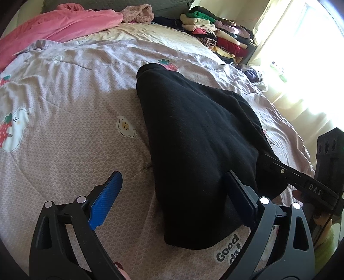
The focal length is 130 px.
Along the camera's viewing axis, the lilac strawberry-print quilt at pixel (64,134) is 13.3 cm out.
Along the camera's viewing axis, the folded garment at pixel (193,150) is 10.8 cm out.
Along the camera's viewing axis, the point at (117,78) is 22.5 cm out.
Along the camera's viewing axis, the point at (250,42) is 128.8 cm out.
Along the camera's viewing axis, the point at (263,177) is 13.1 cm out.
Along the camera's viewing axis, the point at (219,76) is 39.4 cm out.
